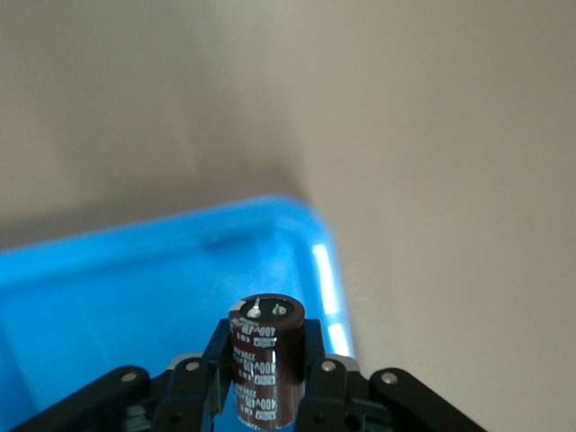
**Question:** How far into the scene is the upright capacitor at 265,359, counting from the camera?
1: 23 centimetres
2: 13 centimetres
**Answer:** 2

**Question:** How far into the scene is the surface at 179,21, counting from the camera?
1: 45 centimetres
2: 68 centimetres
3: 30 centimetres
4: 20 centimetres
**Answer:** 4

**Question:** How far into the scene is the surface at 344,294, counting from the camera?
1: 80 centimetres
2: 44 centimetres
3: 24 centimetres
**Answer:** 3

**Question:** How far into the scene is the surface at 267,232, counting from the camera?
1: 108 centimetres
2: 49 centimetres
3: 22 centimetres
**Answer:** 3

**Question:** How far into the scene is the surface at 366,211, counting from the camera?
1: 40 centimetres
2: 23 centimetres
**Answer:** 2

